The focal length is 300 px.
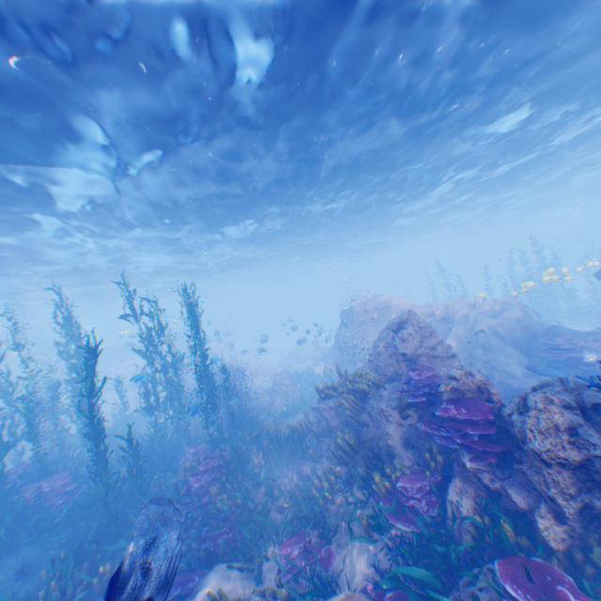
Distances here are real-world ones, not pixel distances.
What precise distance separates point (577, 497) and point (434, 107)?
543 inches

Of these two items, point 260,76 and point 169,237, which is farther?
point 169,237

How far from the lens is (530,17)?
9.04 m

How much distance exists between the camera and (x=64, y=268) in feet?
77.7

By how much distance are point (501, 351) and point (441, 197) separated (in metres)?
16.7

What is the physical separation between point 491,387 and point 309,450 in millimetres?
6182

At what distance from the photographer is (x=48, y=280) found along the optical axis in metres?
26.1

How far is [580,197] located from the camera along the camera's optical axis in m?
39.4

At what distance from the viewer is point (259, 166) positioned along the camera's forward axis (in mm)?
14445

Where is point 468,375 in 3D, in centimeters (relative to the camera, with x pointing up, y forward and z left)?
(-159, 640, -357)

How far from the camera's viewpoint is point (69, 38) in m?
6.95

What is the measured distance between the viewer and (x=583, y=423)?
14.9 feet

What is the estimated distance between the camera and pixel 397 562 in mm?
5824

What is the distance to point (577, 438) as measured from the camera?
4.46m

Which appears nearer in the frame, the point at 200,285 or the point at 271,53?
the point at 271,53

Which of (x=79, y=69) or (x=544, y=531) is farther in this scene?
(x=79, y=69)

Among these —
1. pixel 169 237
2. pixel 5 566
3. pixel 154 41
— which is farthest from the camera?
pixel 169 237

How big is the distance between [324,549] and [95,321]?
7322 centimetres

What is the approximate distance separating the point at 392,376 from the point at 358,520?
4.31 meters

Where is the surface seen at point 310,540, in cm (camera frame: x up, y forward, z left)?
(-545, 682, -22)

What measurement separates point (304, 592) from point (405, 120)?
52.5 ft

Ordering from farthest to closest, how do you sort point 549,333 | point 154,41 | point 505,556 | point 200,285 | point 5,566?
point 200,285, point 549,333, point 5,566, point 154,41, point 505,556

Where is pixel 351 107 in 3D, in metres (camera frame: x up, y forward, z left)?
(7.38, 11.48, -1.96)
